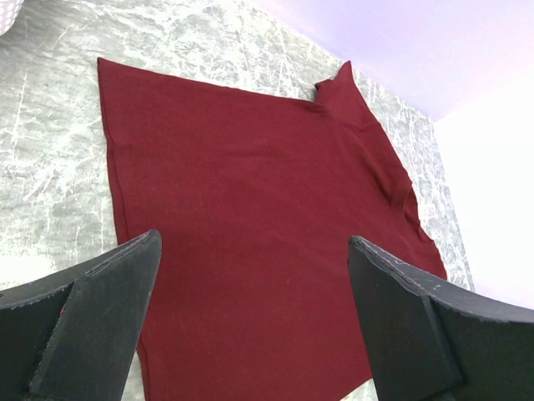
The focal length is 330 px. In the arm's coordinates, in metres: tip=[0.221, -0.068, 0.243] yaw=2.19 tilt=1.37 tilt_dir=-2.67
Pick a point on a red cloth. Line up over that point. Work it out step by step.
Red cloth: pixel (254, 184)
Going straight down, the gripper lands at: (121, 301)
Offset right in the picture ≈ 0.148 m
Offset up in the picture ≈ 0.176 m
Picture right, in the arm's axes = (cos(yaw), sin(yaw)) = (cos(2.19), sin(2.19)) = (-0.580, 0.814)
Picture up, in the arm's axes = (-sin(yaw), cos(yaw)) = (-0.814, -0.580)
Move = offset right × picture right + offset up × picture up = 0.148 × (-0.580, 0.814) + 0.176 × (-0.814, -0.580) = (-0.229, 0.018) m
Goal = tip + move = (0.221, -0.068) + (-0.229, 0.018) = (-0.008, -0.050) m
Length of the move = √((-0.229)² + 0.018²) = 0.230 m
Lined up before the move (within 0.02 m)? 0.230 ≥ 0.02, so no
